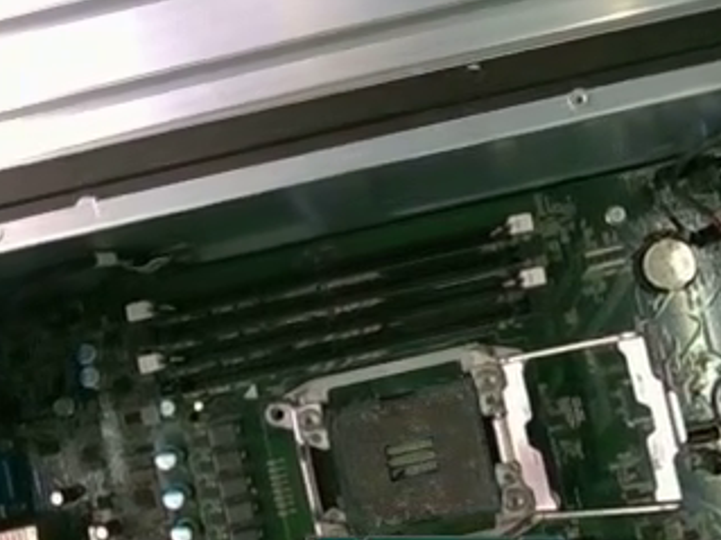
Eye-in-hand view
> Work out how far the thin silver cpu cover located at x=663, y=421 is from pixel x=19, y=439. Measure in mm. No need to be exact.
241 mm
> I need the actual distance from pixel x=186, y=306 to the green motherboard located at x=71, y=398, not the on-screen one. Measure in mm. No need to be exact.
58 mm
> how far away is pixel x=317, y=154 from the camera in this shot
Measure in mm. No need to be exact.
205 mm
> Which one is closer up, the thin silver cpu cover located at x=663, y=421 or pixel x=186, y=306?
the thin silver cpu cover located at x=663, y=421
